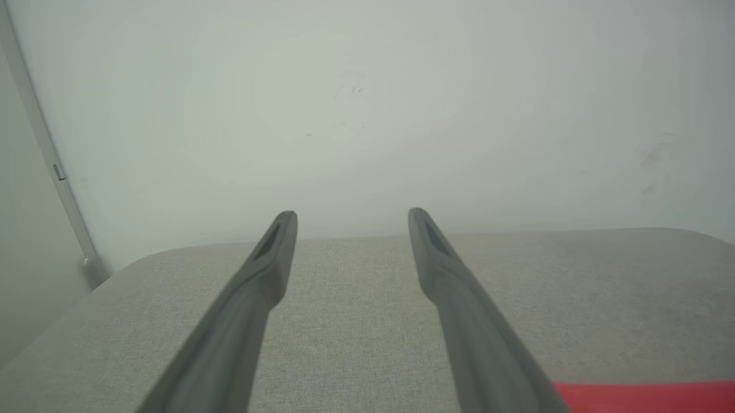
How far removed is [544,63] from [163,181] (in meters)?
0.868

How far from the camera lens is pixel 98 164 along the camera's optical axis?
60.3cm

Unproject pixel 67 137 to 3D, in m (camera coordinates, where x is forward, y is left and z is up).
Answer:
(0.578, 0.652, 0.125)

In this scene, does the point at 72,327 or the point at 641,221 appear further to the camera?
the point at 641,221

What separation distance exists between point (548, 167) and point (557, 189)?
0.066m

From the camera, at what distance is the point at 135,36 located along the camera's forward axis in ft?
1.702

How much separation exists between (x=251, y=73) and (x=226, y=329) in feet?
1.967

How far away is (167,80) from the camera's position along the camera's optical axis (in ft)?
1.804

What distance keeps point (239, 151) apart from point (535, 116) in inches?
25.73

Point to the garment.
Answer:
(642,397)

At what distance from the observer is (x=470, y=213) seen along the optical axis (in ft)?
2.254

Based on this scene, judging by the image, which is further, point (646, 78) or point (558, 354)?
point (646, 78)

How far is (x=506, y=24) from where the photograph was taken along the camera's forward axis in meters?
0.553

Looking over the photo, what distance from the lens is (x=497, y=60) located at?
57.4 cm

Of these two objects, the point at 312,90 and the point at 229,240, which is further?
the point at 229,240

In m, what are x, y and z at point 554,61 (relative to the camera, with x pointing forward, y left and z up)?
(0.582, -0.395, 0.283)

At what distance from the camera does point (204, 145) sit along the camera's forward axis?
1.969ft

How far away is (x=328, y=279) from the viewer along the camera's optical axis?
0.382 m
